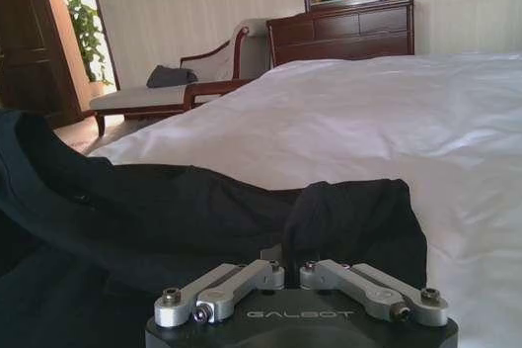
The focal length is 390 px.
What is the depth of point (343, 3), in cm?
336.0
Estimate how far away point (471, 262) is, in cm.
29.3
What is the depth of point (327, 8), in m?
3.070
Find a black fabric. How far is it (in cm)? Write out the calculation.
Location: (164, 75)
Edge pixels: (150, 76), (195, 76)
Apparent span = 195 − 150 = 45 px
Actual span ≈ 45.5 cm
Depth = focal length × actual span ÷ apparent span = 390 × 45.5 ÷ 45 = 394.3 cm
